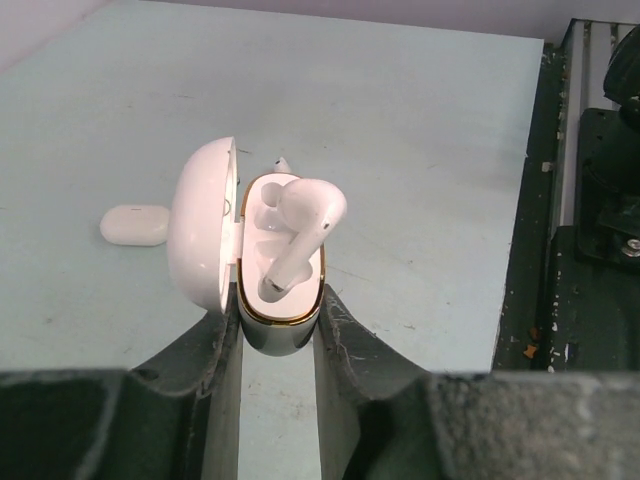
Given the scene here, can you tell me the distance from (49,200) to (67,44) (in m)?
0.372

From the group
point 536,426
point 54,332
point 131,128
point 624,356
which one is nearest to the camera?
point 536,426

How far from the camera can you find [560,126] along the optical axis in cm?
46.4

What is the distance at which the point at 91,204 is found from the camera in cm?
40.9

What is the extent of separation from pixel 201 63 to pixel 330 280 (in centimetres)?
40.2

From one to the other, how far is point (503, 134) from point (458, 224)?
0.455ft

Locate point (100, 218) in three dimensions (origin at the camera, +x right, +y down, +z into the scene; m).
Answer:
(-0.210, -0.021, 0.396)

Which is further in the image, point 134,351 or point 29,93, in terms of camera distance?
point 29,93

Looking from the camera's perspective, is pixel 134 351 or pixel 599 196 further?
pixel 599 196

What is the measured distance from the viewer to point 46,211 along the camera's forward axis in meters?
0.407

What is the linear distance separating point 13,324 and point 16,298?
2.6 cm

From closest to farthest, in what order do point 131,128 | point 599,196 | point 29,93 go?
point 599,196, point 131,128, point 29,93

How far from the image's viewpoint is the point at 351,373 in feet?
0.241

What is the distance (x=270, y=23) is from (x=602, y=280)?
55.5 centimetres

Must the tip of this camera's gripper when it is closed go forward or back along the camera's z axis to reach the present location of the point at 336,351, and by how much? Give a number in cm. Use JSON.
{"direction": "back", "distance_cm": 6.1}

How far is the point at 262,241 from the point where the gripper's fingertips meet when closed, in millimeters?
38

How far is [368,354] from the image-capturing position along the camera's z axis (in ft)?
0.282

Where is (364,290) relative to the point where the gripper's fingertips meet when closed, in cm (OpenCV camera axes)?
(4.6, 2.1, 18.6)

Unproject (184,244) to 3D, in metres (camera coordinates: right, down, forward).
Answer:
(-0.031, 0.001, 0.095)

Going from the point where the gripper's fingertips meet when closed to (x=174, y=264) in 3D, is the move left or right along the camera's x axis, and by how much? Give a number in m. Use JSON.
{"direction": "left", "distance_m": 0.020}

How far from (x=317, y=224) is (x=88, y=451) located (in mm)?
79

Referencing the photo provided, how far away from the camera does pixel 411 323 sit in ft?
1.038

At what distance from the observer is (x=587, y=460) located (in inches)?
1.24

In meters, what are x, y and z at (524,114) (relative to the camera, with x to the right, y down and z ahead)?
(0.217, -0.134, 0.471)

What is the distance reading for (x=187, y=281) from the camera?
3.74 inches

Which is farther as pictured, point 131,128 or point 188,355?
point 131,128

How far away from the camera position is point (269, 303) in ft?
0.344
